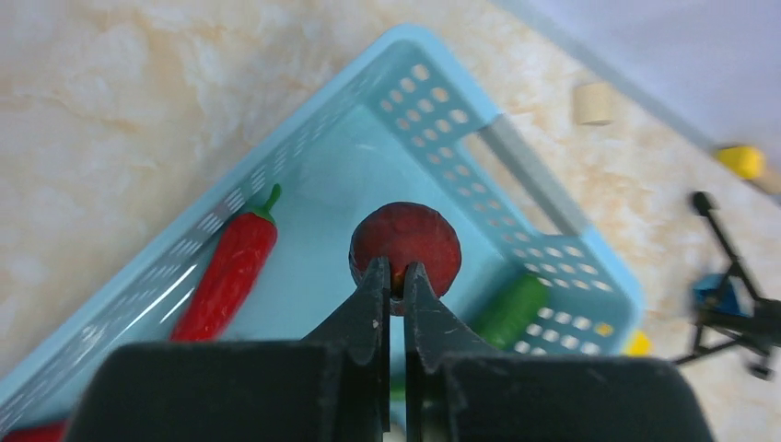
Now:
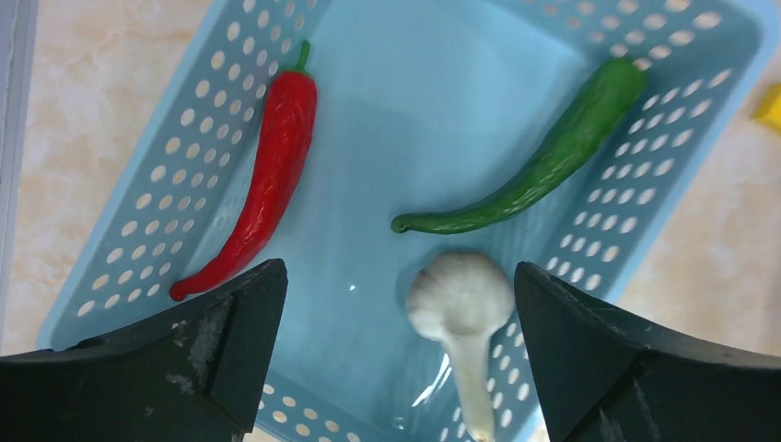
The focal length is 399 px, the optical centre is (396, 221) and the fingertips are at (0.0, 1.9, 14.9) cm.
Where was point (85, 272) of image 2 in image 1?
out of view
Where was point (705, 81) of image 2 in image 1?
[592, 324]
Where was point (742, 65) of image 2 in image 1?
[618, 329]
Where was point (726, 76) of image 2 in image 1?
[608, 331]
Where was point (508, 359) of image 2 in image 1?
out of view
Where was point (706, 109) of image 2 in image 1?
[594, 352]
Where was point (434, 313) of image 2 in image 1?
out of view
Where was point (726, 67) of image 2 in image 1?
[607, 322]
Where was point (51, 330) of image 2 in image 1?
out of view
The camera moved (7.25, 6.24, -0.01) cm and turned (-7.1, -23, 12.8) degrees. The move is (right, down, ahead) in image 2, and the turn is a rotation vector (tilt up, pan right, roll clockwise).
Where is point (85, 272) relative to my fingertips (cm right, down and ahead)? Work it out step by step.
Match in image 1: out of view, so can't triangulate
Estimated depth ≈ 17.6 cm
Right of the camera ≈ -14.0 cm
Down from the camera ≈ 2.3 cm
From the fingertips = (right, down, depth) − fingertips = (-14.0, 2.3, 17.6) − (0.0, 1.9, 14.9) = (-14.0, 0.4, 2.7) cm
Between the fingers? no
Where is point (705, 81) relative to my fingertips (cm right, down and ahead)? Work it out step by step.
Match in image 1: (592, 324)
Lens distortion: small
Corrected for the turn = (592, 324) rotated by (7.1, 23, -12.8) degrees = (870, 217)
Shift in x = 870 − 705 = 165 px
Pixels from centre = 870 − 396 = 474 px
Depth = (focal length × move right − pixels from centre × move ahead) / shift = (399 × 7.25 − 474 × (-0.01)) / 165 = (2892.75 − (-4.74)) / 165 = 2897.49 / 165 = 17.6 cm
Right of the camera ≈ 13.9 cm
Down from the camera ≈ -6.2 cm
From the fingertips = (right, down, depth) − fingertips = (13.9, -6.2, 17.6) − (0.0, 1.9, 14.9) = (13.9, -8.1, 2.7) cm
Between the fingers? no
